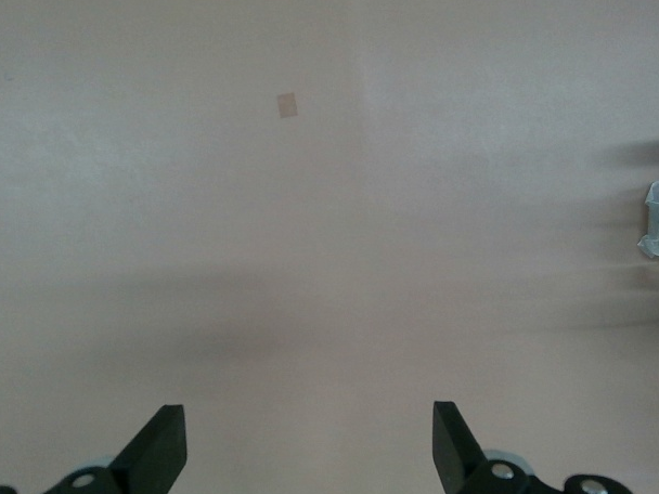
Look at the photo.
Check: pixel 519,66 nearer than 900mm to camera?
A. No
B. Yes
B
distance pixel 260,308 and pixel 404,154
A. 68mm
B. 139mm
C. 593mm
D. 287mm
D
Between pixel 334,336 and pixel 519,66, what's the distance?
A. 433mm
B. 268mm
A
